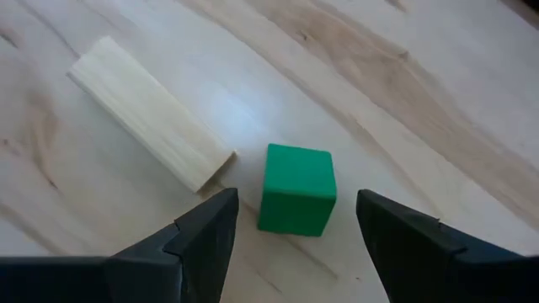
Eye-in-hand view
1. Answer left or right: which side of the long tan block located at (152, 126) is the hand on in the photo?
right
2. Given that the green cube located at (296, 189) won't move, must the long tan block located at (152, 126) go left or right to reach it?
right
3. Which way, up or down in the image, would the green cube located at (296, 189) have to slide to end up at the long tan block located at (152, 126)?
up
